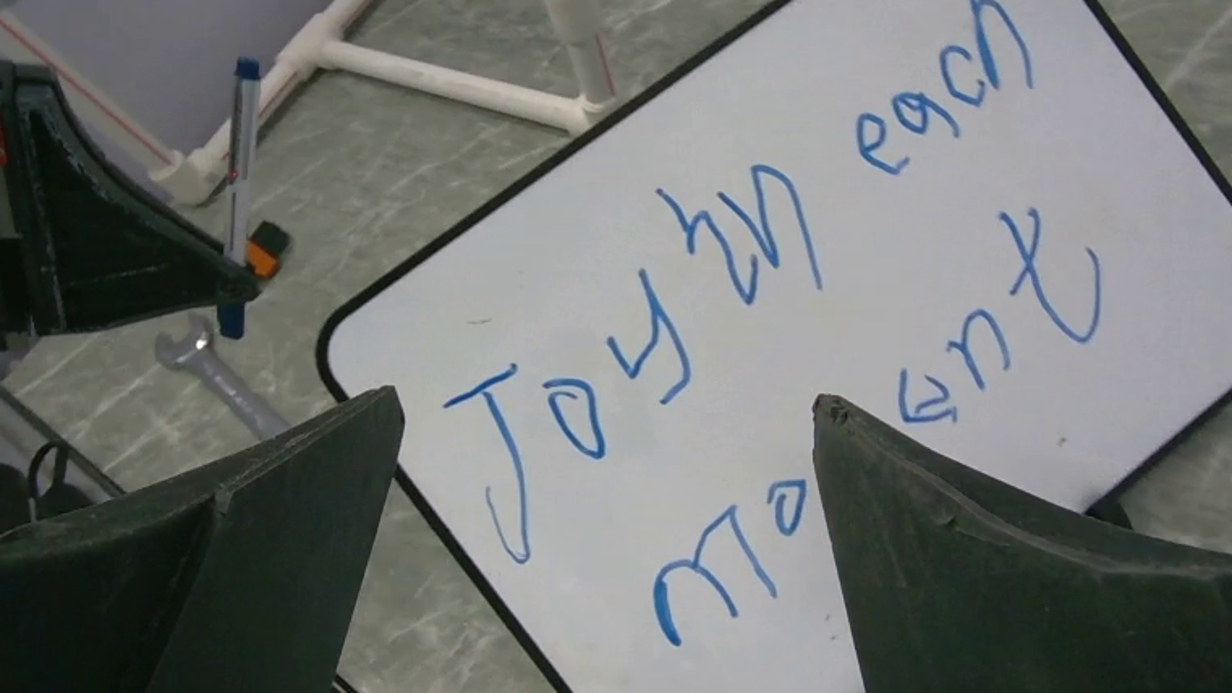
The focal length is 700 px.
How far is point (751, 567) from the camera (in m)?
0.327
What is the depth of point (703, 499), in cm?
32.7
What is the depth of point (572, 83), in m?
0.623
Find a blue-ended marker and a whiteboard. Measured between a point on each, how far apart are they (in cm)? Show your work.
Blue-ended marker: at (235, 212), depth ≈ 32.7 cm
Whiteboard: at (909, 175), depth ≈ 34.3 cm
Gap across the image ≈ 32.2 cm
Depth gap = 34.3 − 32.7 = 1.6 cm
Total distance = √(gap across the image² + depth gap²) = √(32.2² + 1.6²) = 32.2 cm
